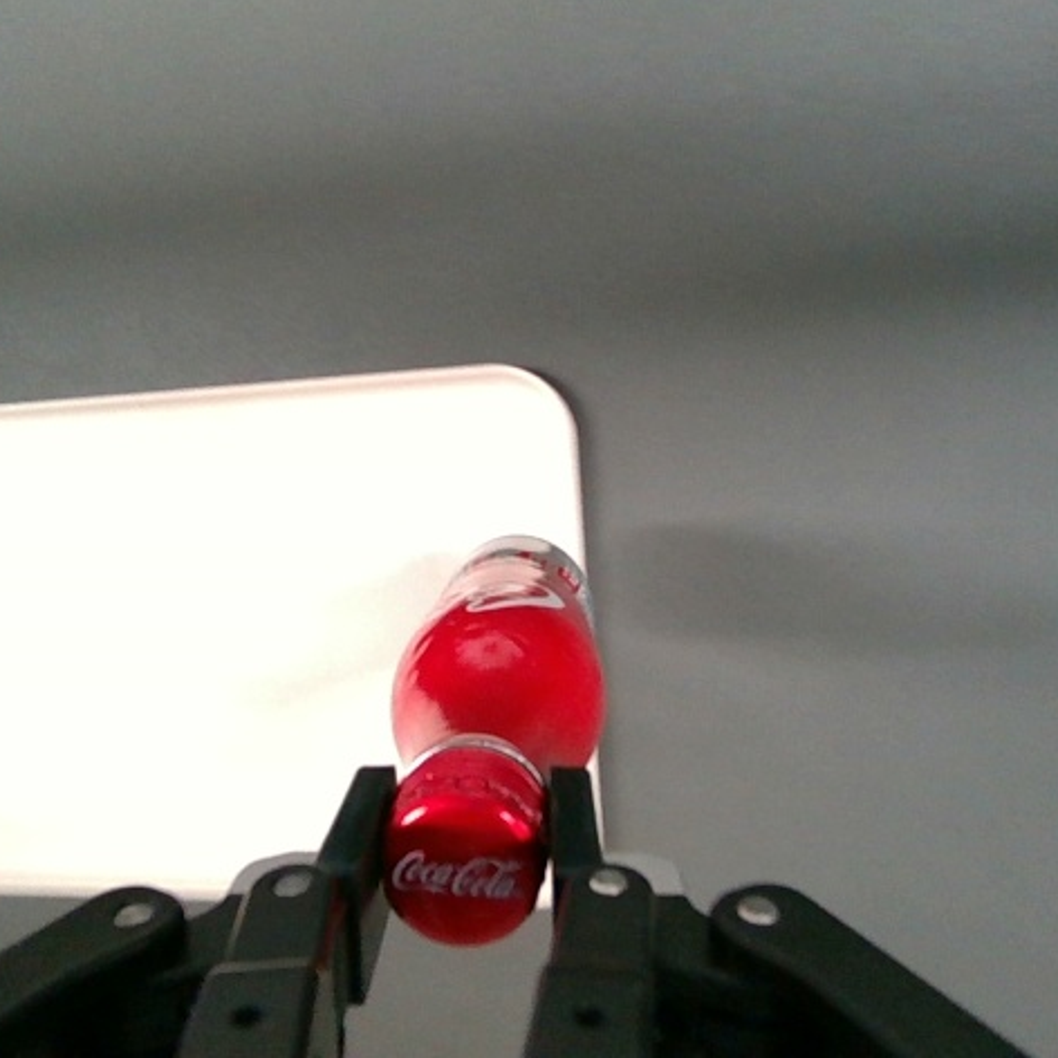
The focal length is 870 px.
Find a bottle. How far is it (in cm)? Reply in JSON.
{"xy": [496, 700], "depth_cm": 17.2}
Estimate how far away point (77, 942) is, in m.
0.10
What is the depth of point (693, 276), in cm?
37.8
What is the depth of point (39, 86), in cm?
40.0
